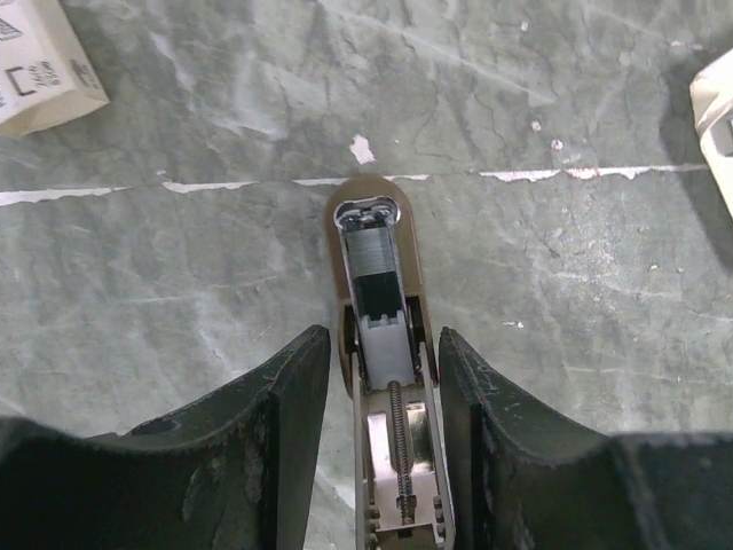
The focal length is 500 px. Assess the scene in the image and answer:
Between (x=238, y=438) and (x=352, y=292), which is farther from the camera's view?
(x=352, y=292)

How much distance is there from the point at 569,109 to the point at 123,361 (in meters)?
0.17

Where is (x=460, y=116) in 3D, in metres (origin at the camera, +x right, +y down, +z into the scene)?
(0.029, -0.048, 0.150)

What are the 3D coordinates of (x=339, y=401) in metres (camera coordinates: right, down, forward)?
(-0.009, 0.044, 0.171)

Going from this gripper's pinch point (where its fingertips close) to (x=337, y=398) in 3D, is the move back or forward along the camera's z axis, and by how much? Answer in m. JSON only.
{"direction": "forward", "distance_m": 0.022}

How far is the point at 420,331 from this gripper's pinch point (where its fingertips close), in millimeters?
12

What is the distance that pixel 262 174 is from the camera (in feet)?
0.51

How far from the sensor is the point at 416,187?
0.15 metres

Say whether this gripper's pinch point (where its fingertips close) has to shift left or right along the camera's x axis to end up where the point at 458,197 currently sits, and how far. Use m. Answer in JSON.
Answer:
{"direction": "right", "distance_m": 0.024}

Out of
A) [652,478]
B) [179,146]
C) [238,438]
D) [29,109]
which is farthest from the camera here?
[179,146]

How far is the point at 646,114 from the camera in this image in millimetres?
146

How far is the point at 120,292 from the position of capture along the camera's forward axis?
0.17 metres

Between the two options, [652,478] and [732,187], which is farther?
[732,187]

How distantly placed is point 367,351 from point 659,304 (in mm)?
100

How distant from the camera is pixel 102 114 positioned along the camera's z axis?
0.509 ft

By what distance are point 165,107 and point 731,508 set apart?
16.4cm

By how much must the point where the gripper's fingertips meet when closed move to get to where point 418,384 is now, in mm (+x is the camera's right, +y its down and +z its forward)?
(10, 13, -7)

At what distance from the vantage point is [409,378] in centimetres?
14.2

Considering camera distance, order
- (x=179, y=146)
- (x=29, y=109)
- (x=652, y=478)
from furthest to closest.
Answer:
(x=179, y=146), (x=29, y=109), (x=652, y=478)

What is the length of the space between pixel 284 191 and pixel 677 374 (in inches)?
5.78

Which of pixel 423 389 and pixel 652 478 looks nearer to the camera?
pixel 652 478

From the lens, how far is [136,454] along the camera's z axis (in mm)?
45

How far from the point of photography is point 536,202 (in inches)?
6.05

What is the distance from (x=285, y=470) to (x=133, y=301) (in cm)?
9.6

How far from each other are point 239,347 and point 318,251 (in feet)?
0.14

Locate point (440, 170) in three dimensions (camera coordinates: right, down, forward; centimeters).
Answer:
(2.3, -3.3, 15.3)

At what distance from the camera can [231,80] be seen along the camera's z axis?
15.1 centimetres
